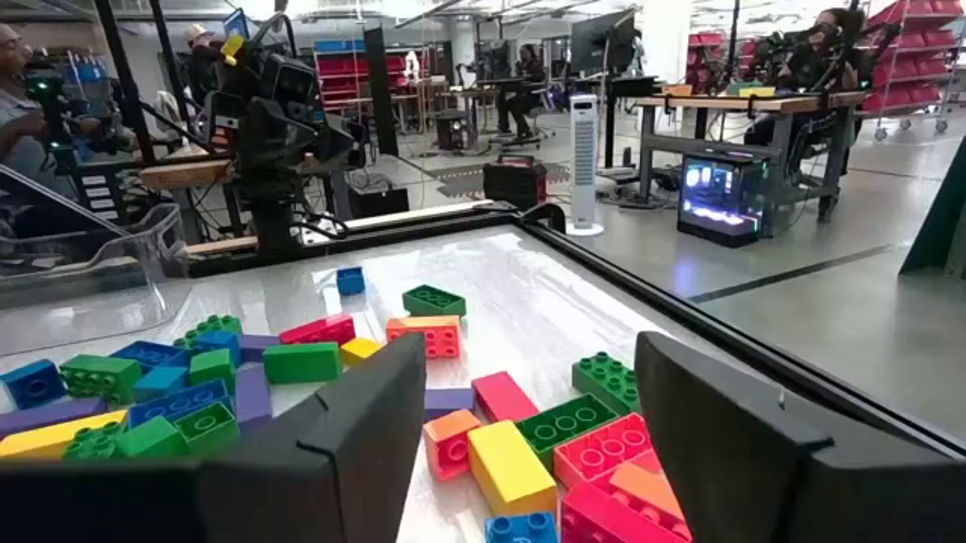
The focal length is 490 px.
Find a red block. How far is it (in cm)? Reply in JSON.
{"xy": [504, 404], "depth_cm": 33.6}
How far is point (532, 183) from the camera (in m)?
3.228
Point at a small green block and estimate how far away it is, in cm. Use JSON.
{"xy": [307, 362], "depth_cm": 40.5}
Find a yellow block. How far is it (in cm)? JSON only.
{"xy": [515, 481], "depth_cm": 25.9}
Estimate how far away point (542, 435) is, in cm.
30.8
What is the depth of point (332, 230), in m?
0.782
